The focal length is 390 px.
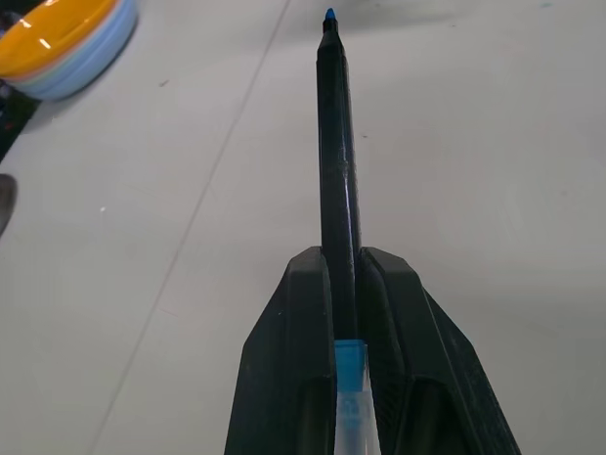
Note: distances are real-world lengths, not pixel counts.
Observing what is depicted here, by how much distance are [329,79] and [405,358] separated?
0.086m

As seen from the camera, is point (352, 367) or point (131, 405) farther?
point (131, 405)

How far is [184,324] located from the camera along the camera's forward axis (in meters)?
0.227

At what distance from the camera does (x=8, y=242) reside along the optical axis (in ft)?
1.299

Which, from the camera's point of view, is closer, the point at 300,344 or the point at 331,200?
the point at 300,344

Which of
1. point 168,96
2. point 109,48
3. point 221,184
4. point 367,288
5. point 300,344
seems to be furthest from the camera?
point 109,48

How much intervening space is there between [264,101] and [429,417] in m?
0.265

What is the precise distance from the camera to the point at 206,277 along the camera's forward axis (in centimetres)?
23.6

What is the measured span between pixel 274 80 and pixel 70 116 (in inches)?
11.90

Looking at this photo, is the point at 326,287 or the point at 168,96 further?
the point at 168,96

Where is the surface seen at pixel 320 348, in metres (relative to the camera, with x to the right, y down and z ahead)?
(0.003, 0.019, 0.062)

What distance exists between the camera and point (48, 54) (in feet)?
1.389

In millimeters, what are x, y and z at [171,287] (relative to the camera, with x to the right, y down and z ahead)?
(-84, 38, 247)

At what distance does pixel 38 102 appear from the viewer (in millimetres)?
533

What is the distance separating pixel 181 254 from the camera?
256mm

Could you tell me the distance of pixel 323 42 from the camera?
0.402ft

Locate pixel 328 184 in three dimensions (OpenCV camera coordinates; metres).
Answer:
(0.007, -0.012, 0.105)

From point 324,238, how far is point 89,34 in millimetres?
461

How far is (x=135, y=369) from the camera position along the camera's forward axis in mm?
231

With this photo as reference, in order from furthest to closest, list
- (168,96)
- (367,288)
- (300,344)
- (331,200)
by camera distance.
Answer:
(168,96), (331,200), (367,288), (300,344)

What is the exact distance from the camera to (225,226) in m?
0.247

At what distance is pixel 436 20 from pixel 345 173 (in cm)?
19.1

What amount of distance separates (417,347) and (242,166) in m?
0.221
